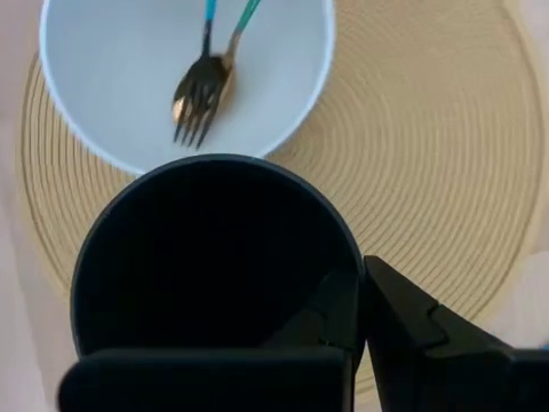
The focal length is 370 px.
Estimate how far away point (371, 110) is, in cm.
25.2
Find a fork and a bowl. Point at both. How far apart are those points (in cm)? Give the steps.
Fork: pixel (203, 85), depth: about 23.2 cm
Bowl: pixel (119, 45), depth: about 22.2 cm
Offset across the image: about 5.2 cm
Depth offset = 23.2 - 22.2 = 1.0 cm
Distance = sqrt(offset across the image^2 + depth offset^2) = sqrt(5.2^2 + 1.0^2) = 5.3 cm
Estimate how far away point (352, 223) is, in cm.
25.1
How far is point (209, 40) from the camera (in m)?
0.230
